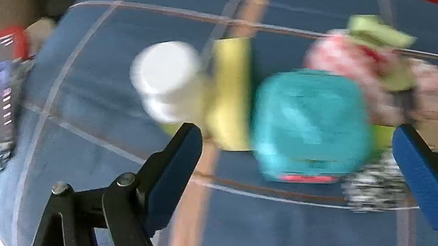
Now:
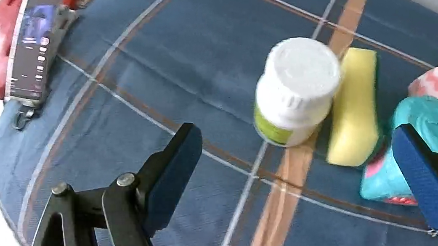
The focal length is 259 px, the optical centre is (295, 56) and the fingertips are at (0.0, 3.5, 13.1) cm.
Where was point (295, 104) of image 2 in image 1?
[161, 99]
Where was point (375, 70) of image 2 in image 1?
[250, 55]
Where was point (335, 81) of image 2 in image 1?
[187, 73]
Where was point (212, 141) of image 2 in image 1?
[134, 146]
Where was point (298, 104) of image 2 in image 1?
[163, 99]
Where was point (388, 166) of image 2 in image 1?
[266, 145]
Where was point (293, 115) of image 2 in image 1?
[170, 110]
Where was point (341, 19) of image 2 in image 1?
[244, 14]
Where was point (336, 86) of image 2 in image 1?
[190, 77]
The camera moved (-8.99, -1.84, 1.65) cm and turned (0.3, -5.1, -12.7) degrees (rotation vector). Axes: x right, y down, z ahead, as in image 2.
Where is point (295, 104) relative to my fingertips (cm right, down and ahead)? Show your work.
In image 1: (161, 99)
Lens distortion: too large to triangulate
Depth by eye ≈ 16.4 cm
Right of the camera = (x − centre x) × depth / focal length = (295 − 295) × 16.4 / 259 = 0.0 cm
Down from the camera = (y − centre y) × depth / focal length = (104 − 56) × 16.4 / 259 = 3.0 cm
Offset = (right, down, depth) − fingertips = (0.0, 3.0, 16.4) − (0.0, 3.5, 13.1) = (0.0, -0.5, 3.3) cm
Would the fingertips close on that exact spot? no
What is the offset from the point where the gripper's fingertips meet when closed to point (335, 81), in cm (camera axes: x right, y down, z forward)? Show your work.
In image 1: (187, 73)
Lens distortion: small
Corrected for the turn = (187, 73) rotated by (-0.3, 5.1, 12.7) degrees = (212, 53)
Shift in x = 212 − 335 = -123 px
Pixels from centre = 212 − 295 = -83 px
Depth = (focal length × move right − pixels from centre × move ahead) / shift = (259 × (-8.99) − (-83) × 1.65) / (-123) = (-2328.41 − (-136.95)) / (-123) = -2191.46 / (-123) = 17.8 cm
Right of the camera = (x − centre x) × depth / focal length = (335 − 295) × 17.8 / 259 = 2.7 cm
Down from the camera = (y − centre y) × depth / focal length = (81 − 56) × 17.8 / 259 = 1.7 cm
Offset = (right, down, depth) − fingertips = (2.7, 1.7, 17.8) − (0.0, 3.5, 13.1) = (2.7, -1.8, 4.7) cm
Would the fingertips close on that exact spot? no
